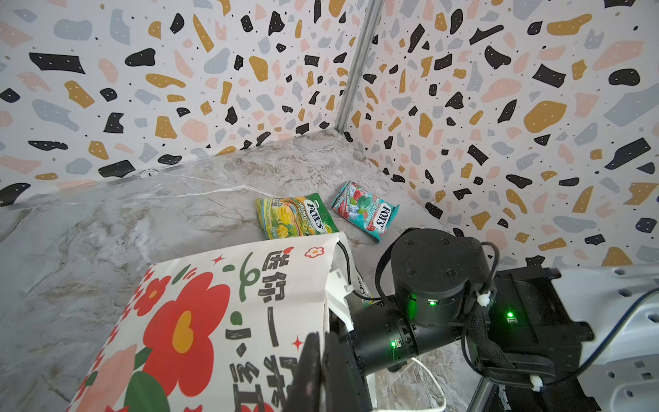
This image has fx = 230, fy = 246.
How big is the teal-red packet along its longest side in centimetres? Leave out the unit.

14.4

Tell me the distance from the viewpoint to the teal-red packet. (Unit: centimetres) Leave out the unit.

56.4

